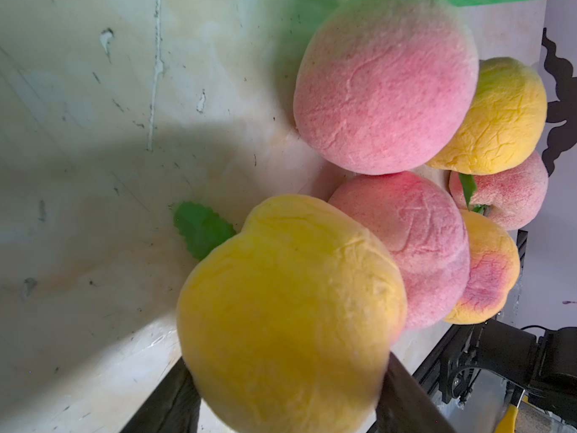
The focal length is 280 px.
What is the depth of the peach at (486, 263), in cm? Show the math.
Real size ≈ 6.4 cm
Endpoints: (478, 322), (492, 221)
Size in pixels = √((492 − 478)² + (322 − 221)²) = 102 px
Distance = focal length × real size / size in pixels = 280 × 6.4 / 102 = 17.6 cm
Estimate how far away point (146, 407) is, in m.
0.070
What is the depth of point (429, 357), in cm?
31.6
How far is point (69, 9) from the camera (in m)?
0.082
